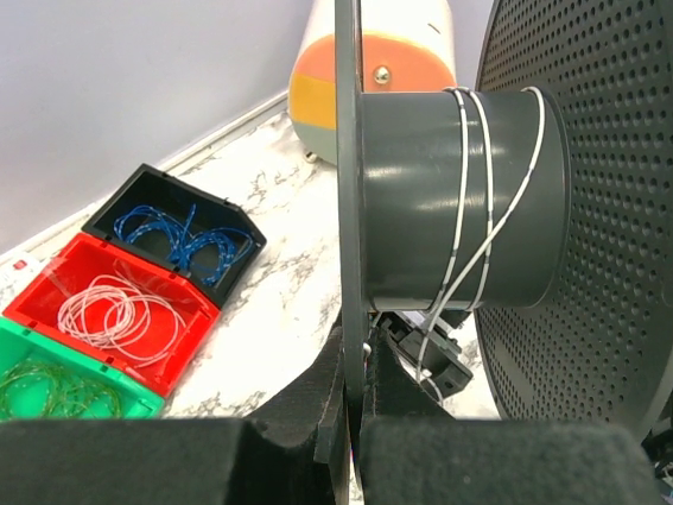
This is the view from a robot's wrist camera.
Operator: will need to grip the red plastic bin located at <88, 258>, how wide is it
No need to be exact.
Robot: 5 inches
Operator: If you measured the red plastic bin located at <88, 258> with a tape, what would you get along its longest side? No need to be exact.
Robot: 7 inches
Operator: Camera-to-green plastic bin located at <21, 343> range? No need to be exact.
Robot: 20 inches
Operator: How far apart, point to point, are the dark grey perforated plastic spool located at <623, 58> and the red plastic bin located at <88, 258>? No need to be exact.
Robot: 24 inches
